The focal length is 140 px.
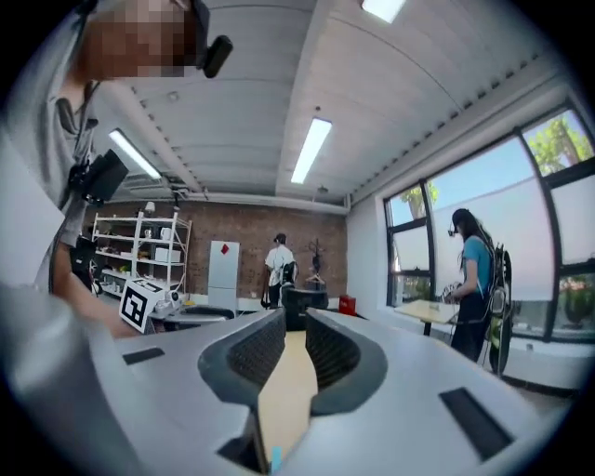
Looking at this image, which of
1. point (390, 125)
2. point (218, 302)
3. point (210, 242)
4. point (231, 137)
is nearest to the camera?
point (390, 125)

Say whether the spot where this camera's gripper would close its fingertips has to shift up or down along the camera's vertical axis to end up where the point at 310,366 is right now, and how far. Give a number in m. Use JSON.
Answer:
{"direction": "down", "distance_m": 0.522}

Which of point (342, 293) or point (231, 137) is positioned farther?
point (342, 293)

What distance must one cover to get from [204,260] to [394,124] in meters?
4.073

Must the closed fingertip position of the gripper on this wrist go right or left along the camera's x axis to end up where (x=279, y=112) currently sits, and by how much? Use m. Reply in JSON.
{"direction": "left", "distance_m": 0.196}

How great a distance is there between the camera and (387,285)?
2434 mm

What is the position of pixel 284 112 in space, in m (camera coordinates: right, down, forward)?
(-0.149, -1.504, 1.314)

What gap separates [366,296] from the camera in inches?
105.44

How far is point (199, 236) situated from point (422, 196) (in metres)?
4.438

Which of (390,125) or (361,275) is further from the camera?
(361,275)

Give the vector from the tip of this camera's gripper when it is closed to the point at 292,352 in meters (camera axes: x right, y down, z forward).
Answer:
(-0.015, 0.526, 0.509)

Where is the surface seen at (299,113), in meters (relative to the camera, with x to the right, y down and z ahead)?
(0.036, -1.485, 1.315)

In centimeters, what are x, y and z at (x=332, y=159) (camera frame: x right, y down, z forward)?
(59.3, -135.6, 211.3)

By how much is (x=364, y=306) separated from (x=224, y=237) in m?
3.428

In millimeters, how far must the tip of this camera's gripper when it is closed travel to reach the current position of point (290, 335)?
886

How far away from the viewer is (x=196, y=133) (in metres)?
1.455

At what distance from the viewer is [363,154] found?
1904 millimetres

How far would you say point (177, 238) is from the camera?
2469 millimetres

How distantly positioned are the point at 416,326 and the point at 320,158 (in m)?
3.017

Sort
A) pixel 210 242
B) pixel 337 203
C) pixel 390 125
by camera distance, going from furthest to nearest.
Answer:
pixel 337 203, pixel 210 242, pixel 390 125

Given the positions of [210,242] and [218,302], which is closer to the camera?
[218,302]

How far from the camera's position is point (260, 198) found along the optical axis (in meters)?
2.864

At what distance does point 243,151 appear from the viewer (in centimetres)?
193.3

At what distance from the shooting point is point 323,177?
2.643 m

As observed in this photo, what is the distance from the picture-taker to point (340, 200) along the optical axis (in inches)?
141.82

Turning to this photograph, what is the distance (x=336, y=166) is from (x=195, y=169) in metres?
2.717

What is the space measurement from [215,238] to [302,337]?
2910mm
